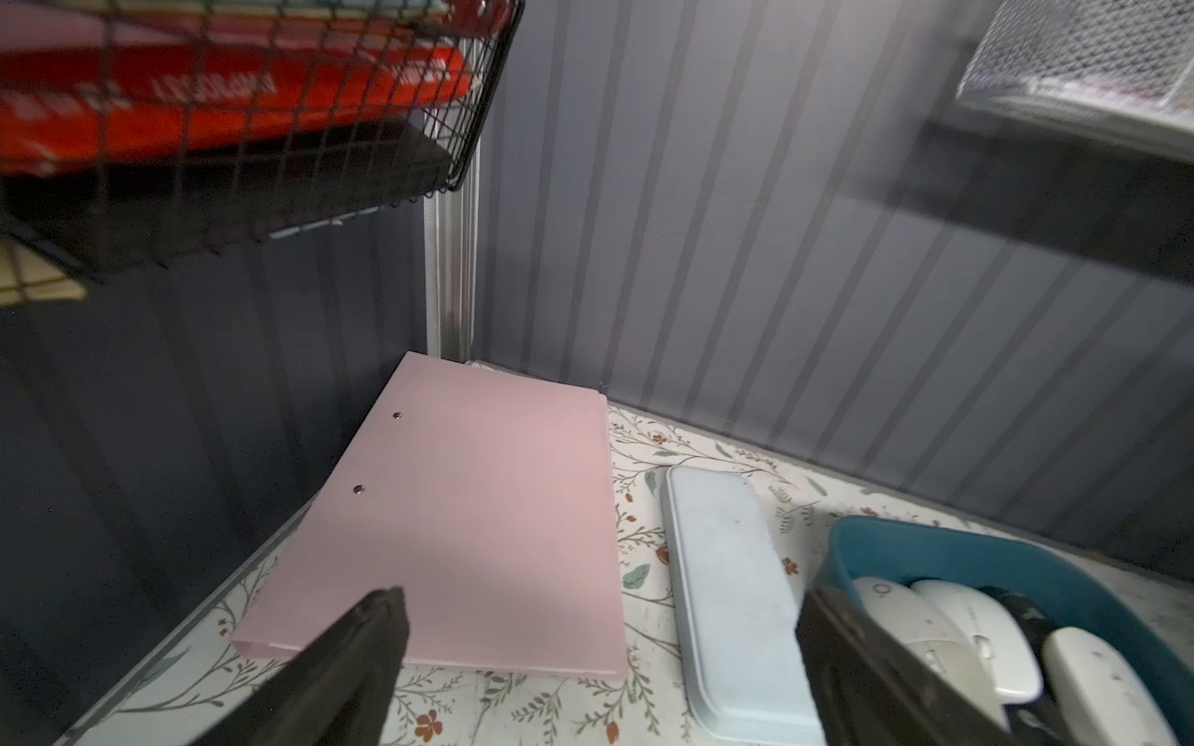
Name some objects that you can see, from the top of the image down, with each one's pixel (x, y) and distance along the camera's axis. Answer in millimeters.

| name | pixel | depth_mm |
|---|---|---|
| pink folder | [486, 496] | 361 |
| teal plastic bin | [899, 552] | 366 |
| light blue case | [737, 609] | 302 |
| white computer mouse | [907, 616] | 282 |
| white computer mouse | [1004, 650] | 297 |

